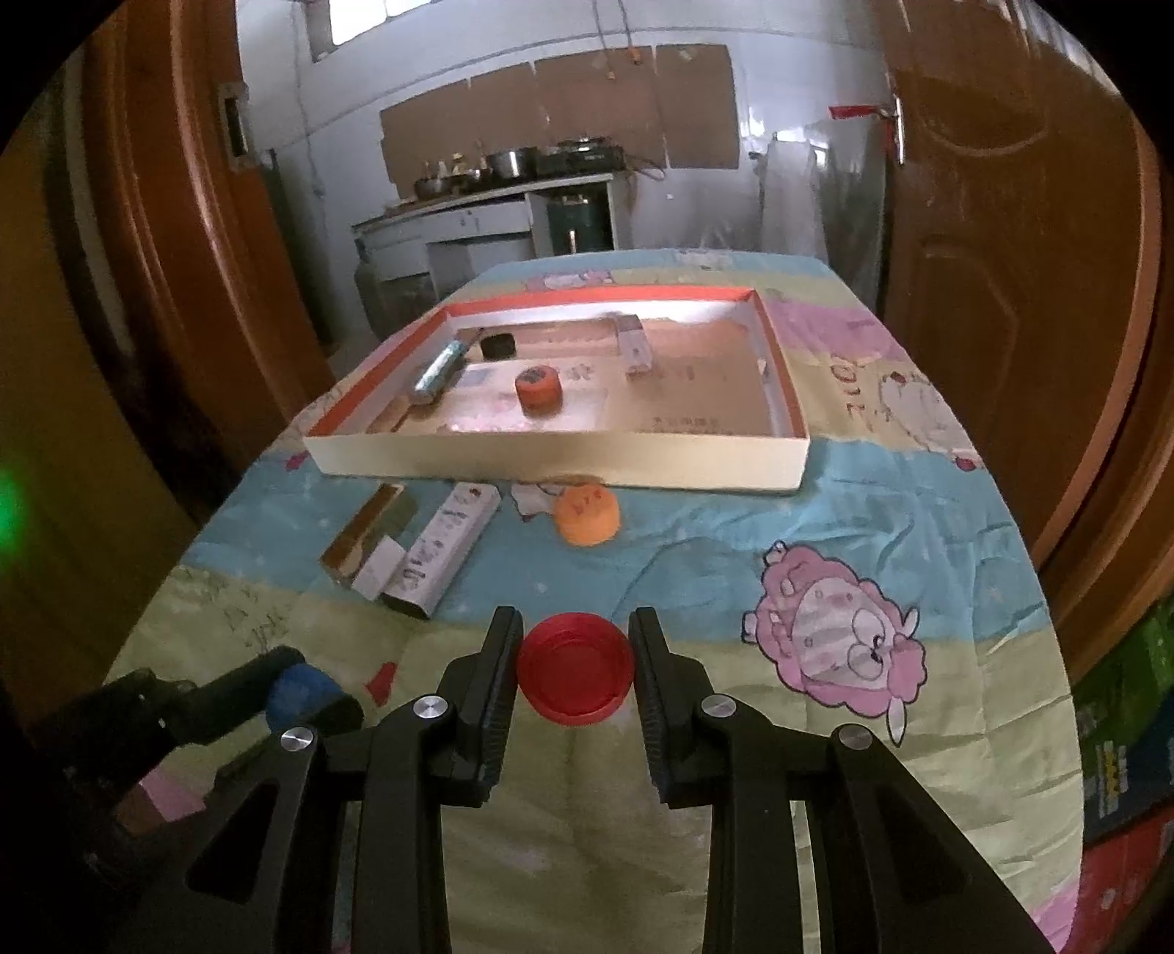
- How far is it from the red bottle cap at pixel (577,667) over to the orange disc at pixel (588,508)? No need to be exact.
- Around 4 inches.
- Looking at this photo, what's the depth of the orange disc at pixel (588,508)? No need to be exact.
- Around 8 inches.
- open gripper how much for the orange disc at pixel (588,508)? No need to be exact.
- Around 1 inch.
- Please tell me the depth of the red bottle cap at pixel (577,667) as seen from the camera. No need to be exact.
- Around 4 inches.
